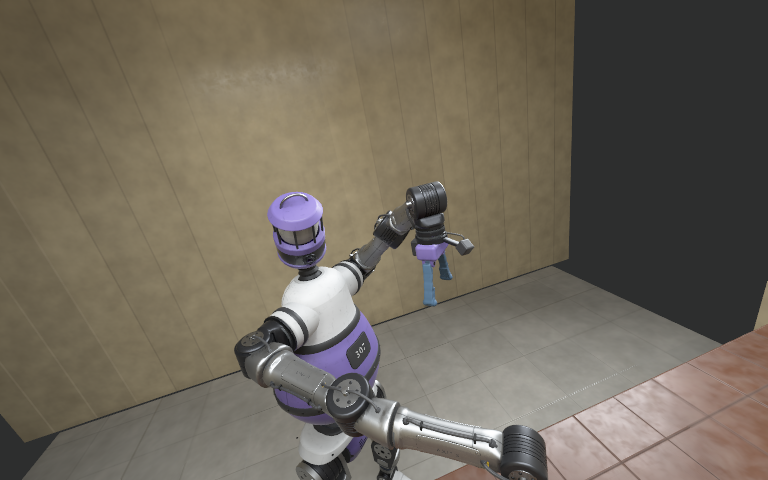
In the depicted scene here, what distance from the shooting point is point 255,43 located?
2.073 m

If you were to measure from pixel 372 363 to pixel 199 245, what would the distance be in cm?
190.5

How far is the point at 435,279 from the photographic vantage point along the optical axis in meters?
3.029

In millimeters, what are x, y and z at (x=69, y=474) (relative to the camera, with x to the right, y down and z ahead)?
(-2110, 1573, 2048)

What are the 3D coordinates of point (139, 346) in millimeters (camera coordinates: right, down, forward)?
(-1942, 846, 2424)

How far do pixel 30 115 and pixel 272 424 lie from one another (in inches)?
97.52

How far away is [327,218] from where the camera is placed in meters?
2.553

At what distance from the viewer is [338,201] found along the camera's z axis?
8.326ft

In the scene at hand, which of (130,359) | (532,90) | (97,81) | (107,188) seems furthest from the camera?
(532,90)

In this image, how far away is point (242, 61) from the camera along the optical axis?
6.828 ft

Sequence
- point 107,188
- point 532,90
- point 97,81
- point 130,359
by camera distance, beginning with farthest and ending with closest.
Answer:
point 532,90
point 130,359
point 107,188
point 97,81

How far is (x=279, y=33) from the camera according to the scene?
2094 millimetres

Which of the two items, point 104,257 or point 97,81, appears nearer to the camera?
point 97,81

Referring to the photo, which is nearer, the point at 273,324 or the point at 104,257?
the point at 273,324

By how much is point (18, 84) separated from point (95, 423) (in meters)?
2.475

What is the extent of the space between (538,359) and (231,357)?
8.198ft

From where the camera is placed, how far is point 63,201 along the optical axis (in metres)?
2.026

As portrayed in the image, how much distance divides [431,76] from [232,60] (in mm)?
1466

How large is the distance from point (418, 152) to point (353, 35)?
0.983m

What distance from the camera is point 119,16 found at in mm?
1846

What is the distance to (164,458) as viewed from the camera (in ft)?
6.649

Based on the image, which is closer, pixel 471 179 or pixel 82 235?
pixel 82 235

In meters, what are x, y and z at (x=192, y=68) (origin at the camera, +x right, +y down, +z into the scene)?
(-1.265, -1.133, 2.016)
